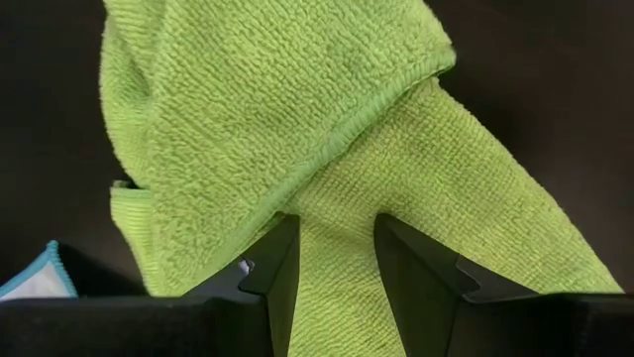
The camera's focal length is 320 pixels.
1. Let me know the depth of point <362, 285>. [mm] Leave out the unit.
121
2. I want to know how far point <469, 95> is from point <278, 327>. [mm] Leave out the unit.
96
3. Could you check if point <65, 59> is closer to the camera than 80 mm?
Nope
